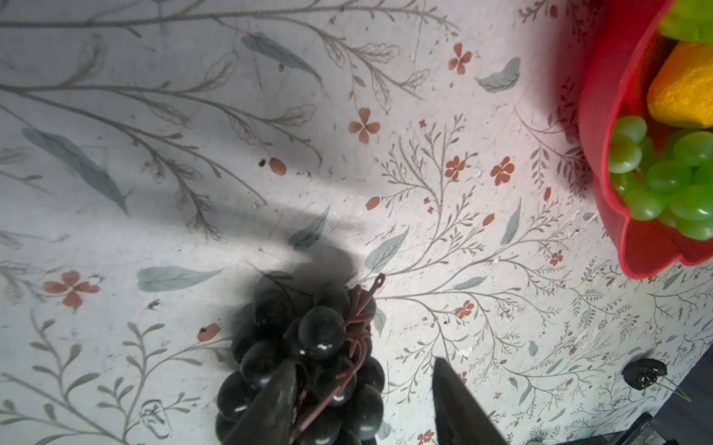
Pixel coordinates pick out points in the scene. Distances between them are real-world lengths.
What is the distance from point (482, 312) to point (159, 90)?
227mm

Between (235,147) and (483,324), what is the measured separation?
21.0cm

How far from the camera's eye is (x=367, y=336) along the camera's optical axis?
12.5cm

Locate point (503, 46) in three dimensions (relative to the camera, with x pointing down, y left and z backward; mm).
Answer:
(-81, -73, -133)

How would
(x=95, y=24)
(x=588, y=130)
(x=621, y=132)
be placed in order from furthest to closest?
1. (x=621, y=132)
2. (x=588, y=130)
3. (x=95, y=24)

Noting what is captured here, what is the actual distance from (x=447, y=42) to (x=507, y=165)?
77mm

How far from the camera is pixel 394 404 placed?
0.22 meters

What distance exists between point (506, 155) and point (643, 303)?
0.31m

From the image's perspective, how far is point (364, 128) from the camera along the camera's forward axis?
126 mm

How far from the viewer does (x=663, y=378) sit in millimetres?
446

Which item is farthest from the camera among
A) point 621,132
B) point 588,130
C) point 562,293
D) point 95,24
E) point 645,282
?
point 645,282

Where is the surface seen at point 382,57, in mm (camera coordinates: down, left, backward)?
(-66, -11, -116)

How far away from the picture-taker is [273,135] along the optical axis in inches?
4.49

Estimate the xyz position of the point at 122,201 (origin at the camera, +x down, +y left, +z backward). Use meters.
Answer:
(-0.008, 0.087, -0.105)

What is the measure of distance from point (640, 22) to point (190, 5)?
162 mm

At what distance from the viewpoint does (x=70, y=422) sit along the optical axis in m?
0.13

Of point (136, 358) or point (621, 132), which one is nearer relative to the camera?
point (136, 358)

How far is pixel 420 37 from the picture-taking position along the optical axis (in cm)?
11.8

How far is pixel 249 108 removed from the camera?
107 mm

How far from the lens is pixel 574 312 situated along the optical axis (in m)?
0.26

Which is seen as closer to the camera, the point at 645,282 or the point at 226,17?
the point at 226,17

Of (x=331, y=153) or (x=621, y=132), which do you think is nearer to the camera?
(x=331, y=153)

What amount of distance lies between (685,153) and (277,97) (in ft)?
0.74
